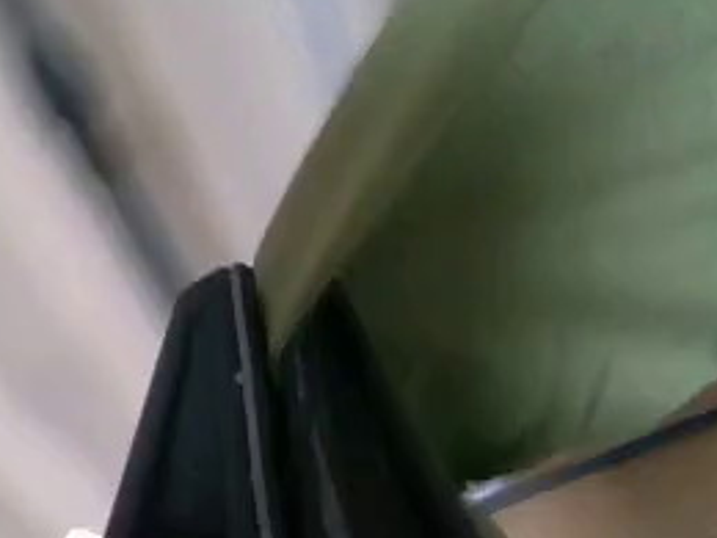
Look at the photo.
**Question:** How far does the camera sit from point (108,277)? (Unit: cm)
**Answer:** Approximately 86.0 cm.

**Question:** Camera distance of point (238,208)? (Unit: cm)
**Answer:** Looks like 84.0 cm.

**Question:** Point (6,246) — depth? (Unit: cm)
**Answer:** The camera is 80.0 cm from point (6,246).

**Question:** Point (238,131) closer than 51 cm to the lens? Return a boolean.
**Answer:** False

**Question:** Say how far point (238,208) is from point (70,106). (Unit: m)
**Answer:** 0.189 m

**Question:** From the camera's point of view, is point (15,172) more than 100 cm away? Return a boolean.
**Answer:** False

